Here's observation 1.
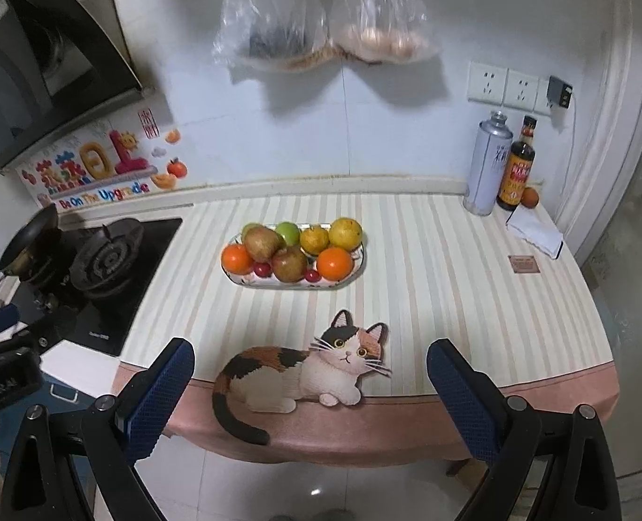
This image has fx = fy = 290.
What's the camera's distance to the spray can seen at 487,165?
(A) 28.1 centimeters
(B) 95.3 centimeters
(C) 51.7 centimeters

(C) 51.7 centimeters

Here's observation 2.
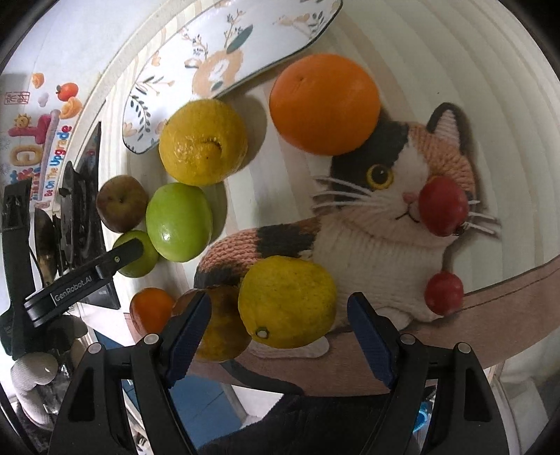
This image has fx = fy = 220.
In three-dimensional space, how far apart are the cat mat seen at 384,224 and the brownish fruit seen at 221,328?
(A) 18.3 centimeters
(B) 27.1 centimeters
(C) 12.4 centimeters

(C) 12.4 centimeters

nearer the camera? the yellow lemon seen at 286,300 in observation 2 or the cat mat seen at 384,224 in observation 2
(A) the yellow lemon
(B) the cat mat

(A) the yellow lemon

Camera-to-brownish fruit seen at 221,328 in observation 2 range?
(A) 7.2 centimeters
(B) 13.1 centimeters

(B) 13.1 centimeters

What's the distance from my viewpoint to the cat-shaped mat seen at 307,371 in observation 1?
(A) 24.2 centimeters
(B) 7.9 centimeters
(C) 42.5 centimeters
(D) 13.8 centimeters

(C) 42.5 centimeters

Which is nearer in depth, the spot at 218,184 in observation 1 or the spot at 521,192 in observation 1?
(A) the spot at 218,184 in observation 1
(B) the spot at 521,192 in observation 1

(B) the spot at 521,192 in observation 1

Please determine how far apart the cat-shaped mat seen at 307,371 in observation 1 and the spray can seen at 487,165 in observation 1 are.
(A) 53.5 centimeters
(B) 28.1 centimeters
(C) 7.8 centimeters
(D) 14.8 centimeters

(A) 53.5 centimeters

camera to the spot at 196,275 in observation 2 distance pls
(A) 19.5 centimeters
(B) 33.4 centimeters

(A) 19.5 centimeters

